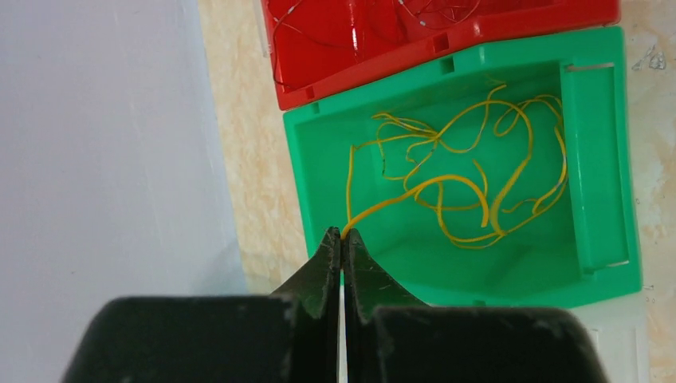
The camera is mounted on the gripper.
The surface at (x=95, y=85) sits 38.9 cm from the camera.
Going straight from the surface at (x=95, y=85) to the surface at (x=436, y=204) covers 39.9 cm.
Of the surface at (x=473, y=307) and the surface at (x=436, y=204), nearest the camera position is the surface at (x=473, y=307).
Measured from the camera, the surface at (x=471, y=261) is 20.0 cm away.
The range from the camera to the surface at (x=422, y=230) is 26.3 cm.
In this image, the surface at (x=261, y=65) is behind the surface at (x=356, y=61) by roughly 9.9 cm.
